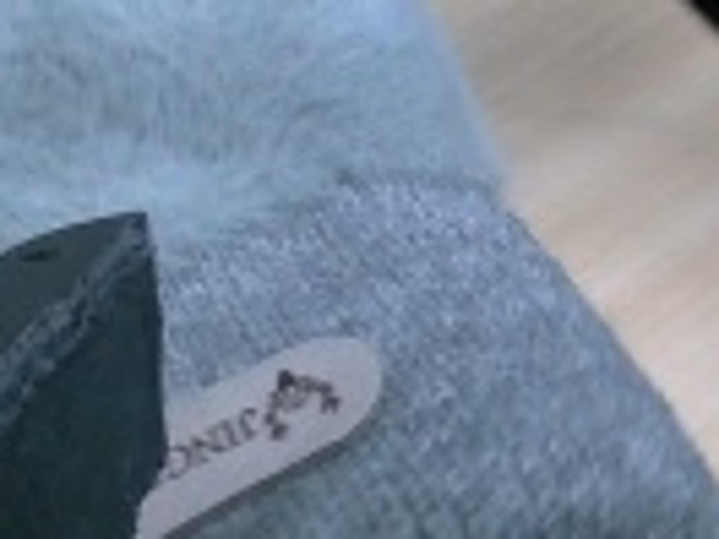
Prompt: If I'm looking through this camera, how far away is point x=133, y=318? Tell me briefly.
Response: The camera is separated from point x=133, y=318 by 9 cm.

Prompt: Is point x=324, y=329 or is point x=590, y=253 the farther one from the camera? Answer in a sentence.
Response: Ranking point x=324, y=329 and point x=590, y=253 by depth, the farther comes out as point x=590, y=253.

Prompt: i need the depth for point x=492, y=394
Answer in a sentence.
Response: The distance from the camera to point x=492, y=394 comes out to 14 cm.

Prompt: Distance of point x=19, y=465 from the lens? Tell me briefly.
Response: Point x=19, y=465 sits 7 cm from the camera.

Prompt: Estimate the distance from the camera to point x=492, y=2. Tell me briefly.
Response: Point x=492, y=2 lies at roughly 31 cm from the camera.

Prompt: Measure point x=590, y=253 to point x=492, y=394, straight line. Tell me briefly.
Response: As the crow flies, point x=590, y=253 to point x=492, y=394 is 12 cm.

